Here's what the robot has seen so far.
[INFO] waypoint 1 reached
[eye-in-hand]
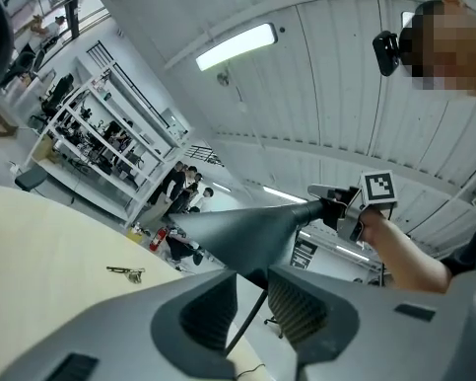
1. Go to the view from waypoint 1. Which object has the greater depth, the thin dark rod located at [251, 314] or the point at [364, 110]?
point at [364, 110]
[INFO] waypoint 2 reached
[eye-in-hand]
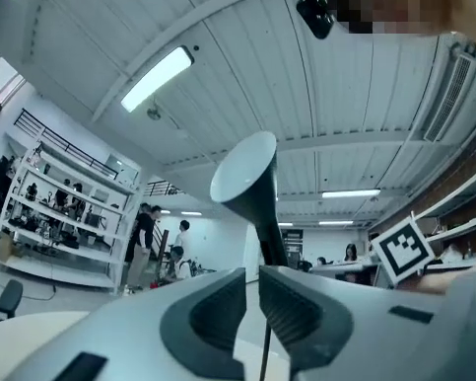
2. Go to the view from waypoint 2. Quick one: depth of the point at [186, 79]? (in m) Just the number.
1.59
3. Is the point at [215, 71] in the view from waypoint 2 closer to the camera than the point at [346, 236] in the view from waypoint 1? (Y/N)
N
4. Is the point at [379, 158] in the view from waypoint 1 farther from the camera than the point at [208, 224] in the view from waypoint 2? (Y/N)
N
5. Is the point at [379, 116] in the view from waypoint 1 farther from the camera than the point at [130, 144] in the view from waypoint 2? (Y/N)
N
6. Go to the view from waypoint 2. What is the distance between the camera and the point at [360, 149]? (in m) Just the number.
2.05
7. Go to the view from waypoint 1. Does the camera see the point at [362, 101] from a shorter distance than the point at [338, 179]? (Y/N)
Y
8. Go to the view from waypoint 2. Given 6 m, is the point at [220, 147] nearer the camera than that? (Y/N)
Y
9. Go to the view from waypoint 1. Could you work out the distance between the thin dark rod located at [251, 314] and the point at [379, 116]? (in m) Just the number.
2.15
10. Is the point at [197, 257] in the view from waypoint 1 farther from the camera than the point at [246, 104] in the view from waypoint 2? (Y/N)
Y
